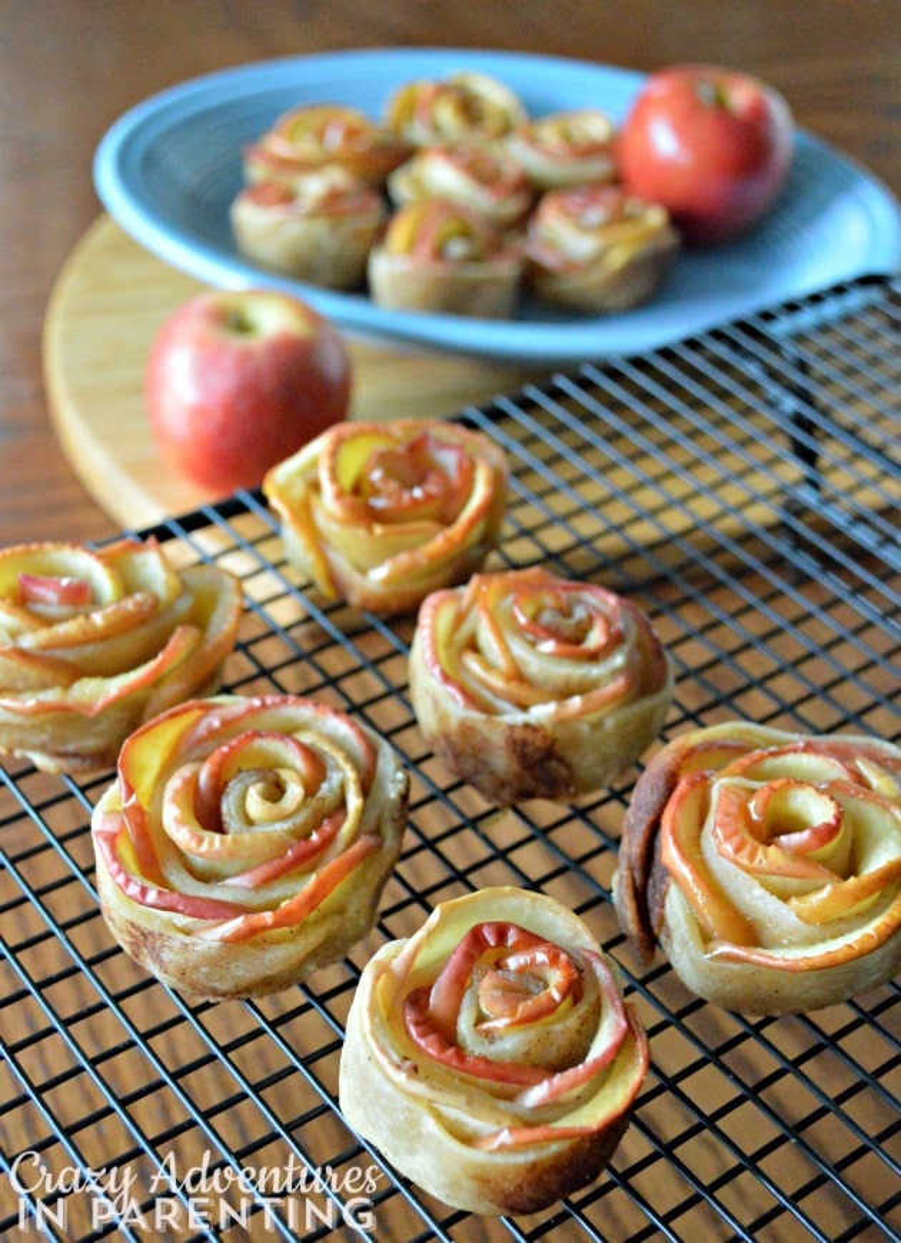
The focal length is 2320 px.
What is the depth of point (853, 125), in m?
1.095
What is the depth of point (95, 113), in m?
1.075
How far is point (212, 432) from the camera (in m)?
0.772
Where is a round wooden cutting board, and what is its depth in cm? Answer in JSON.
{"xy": [116, 362], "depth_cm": 85.4}
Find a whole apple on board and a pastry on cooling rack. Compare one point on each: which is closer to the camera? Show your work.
Whole apple on board: at (242, 385), depth ≈ 76.7 cm
Pastry on cooling rack: at (494, 1054), depth ≈ 54.1 cm
Depths: 54.1 < 76.7
Closer: pastry on cooling rack
